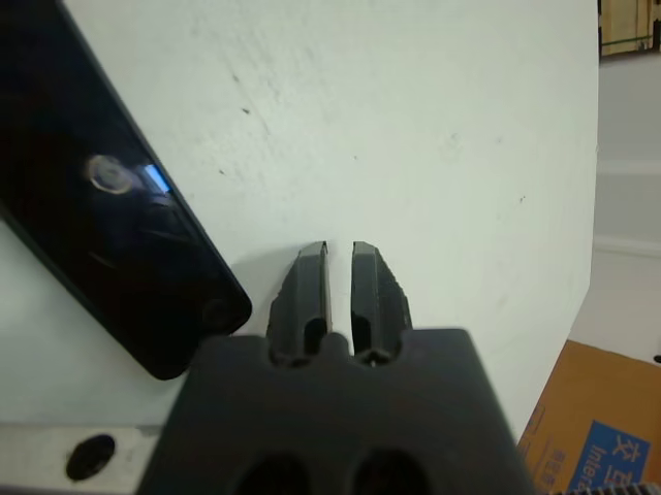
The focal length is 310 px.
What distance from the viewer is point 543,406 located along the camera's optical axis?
4.580ft

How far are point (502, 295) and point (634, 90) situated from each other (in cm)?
236.6

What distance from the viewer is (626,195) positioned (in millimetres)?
1931

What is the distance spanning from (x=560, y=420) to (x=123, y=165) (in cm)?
176.2

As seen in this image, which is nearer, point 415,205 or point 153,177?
point 153,177

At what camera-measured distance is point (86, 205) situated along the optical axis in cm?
6.1

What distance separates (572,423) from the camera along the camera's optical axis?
129.9 centimetres

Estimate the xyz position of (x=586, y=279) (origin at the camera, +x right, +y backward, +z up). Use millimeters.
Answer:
(384, -478, -24)

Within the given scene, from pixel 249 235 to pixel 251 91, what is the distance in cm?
4.2

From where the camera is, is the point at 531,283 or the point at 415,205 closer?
the point at 415,205

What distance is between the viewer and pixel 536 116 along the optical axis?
0.231m

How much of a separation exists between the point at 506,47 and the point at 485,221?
10.4 centimetres

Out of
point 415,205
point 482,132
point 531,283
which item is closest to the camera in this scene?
point 415,205

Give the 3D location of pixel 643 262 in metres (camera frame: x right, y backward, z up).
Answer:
(1.927, -1.911, 0.013)

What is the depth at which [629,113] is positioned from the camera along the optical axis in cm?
176.4

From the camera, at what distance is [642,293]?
175.9 centimetres

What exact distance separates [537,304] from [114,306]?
0.368 meters

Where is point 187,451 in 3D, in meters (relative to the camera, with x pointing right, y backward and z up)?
(-0.022, -0.044, -0.027)

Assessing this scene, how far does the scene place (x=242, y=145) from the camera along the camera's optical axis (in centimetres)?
9.0

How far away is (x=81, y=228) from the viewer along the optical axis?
6.1 centimetres

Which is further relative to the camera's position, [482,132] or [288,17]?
[482,132]

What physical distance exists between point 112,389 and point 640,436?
5.828 feet

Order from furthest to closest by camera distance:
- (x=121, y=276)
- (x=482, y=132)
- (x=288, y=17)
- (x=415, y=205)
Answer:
(x=482, y=132) > (x=415, y=205) > (x=288, y=17) > (x=121, y=276)
